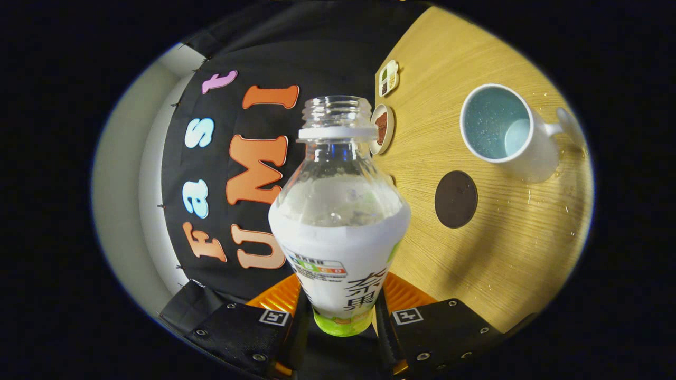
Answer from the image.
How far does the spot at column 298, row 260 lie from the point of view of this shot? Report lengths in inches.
2.6 inches.
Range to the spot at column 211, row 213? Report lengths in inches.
26.8 inches.
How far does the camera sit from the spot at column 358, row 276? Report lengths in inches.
2.6 inches.
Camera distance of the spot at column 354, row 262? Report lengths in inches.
2.4 inches.
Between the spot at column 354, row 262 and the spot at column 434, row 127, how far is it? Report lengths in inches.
13.3 inches.
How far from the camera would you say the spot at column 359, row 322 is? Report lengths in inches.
4.1 inches.
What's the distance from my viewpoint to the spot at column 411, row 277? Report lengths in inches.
11.0 inches.
